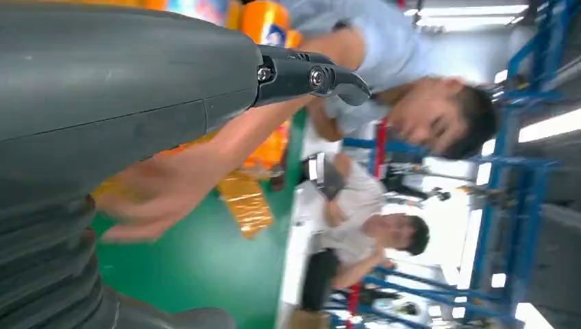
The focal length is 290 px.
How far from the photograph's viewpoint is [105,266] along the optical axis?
356mm

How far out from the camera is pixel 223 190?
0.489 meters
